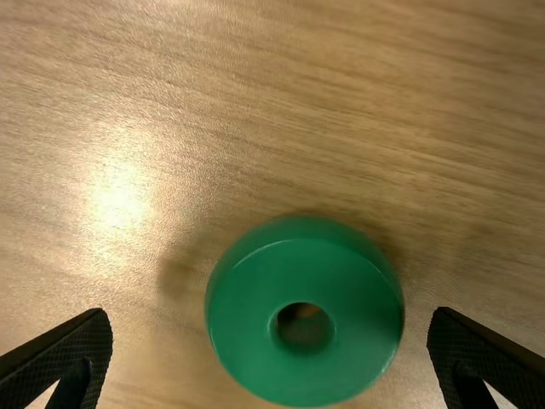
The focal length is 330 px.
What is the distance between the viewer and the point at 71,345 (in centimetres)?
7.8

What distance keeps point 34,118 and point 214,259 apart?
0.07 m

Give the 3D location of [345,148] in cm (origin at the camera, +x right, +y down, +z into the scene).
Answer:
(2.3, -1.7, 9.9)

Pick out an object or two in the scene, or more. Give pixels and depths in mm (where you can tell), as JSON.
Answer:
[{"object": "dk green ring", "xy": [256, 353]}, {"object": "worktop", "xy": [341, 102], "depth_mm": 96}]

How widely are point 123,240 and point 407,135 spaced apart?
96mm

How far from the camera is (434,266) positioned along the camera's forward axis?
10.5 cm

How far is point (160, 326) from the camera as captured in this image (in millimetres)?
117

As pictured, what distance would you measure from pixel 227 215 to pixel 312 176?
0.03m

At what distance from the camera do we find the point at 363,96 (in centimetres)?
9.5

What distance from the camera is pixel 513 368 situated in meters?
0.06

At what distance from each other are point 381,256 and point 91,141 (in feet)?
0.31

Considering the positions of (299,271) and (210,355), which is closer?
(299,271)

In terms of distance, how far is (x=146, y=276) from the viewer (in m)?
0.11

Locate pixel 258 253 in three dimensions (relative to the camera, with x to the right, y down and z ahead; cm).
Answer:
(-0.2, 1.2, 8.7)

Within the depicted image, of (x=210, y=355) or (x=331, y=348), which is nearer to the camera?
(x=331, y=348)

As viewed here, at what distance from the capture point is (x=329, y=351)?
0.301 ft

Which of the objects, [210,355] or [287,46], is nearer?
[287,46]

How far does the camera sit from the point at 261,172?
10.2 centimetres
